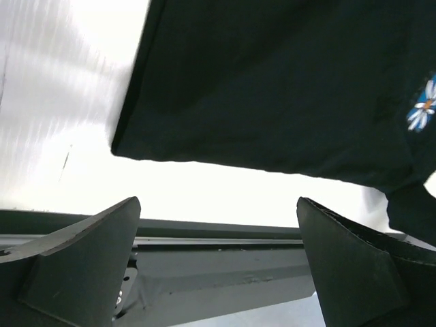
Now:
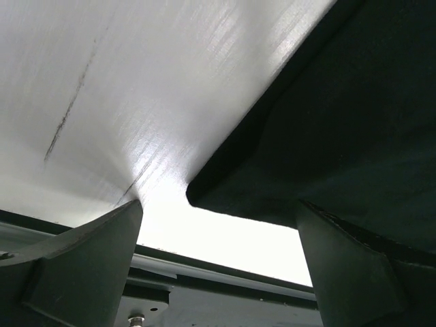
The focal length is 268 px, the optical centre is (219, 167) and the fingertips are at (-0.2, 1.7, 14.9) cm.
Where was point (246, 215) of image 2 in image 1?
[163, 158]
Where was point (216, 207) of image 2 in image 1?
[133, 154]
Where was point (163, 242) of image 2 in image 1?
[106, 200]
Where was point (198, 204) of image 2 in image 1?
[118, 153]
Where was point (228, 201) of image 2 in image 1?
[139, 146]
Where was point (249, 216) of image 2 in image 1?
[165, 159]
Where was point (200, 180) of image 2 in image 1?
[117, 134]
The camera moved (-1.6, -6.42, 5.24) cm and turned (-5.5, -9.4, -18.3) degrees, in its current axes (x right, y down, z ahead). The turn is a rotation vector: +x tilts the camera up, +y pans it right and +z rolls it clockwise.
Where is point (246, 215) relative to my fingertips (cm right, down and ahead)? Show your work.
Match in image 1: (163, 158)
Lens distortion: small
Corrected for the turn = (163, 158) rotated by (5.5, 9.4, 18.3) degrees = (216, 123)
Shift in y = 123 - 215 = -92 px
Pixels from centre = 123 - 167 = -44 px
Depth = (focal length × move down - pixels from centre × move ahead) / shift = (268 × (-6.42) - (-44) × 5.24) / (-92) = (-1720.56 - (-230.56)) / (-92) = -1490 / (-92) = 16.2 cm
Right of the camera = (x - centre x) × depth / focal length = (246 - 219) × 16.2 / 268 = 1.6 cm
Down from the camera = (y - centre y) × depth / focal length = (215 - 167) × 16.2 / 268 = 2.9 cm
Offset = (right, down, depth) - fingertips = (1.6, 2.9, 16.2) - (-0.2, 1.7, 14.9) = (1.8, 1.2, 1.3) cm
Is that point where the fingertips would close? maybe
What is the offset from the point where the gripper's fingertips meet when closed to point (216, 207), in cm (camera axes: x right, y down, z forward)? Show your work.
Match in image 1: (133, 154)
Lens distortion: small
Corrected for the turn = (133, 154) rotated by (5.5, 9.4, 18.3) degrees = (190, 110)
Shift in y = 110 - 207 = -97 px
Pixels from centre = 110 - 167 = -57 px
Depth = (focal length × move down - pixels from centre × move ahead) / shift = (268 × (-6.42) - (-57) × 5.24) / (-97) = (-1720.56 - (-298.68)) / (-97) = -1421.88 / (-97) = 14.7 cm
Right of the camera = (x - centre x) × depth / focal length = (216 - 219) × 14.7 / 268 = -0.2 cm
Down from the camera = (y - centre y) × depth / focal length = (207 - 167) × 14.7 / 268 = 2.2 cm
Offset = (right, down, depth) - fingertips = (-0.2, 2.2, 14.7) - (-0.2, 1.7, 14.9) = (0.0, 0.5, -0.2) cm
Is that point where the fingertips would close? yes
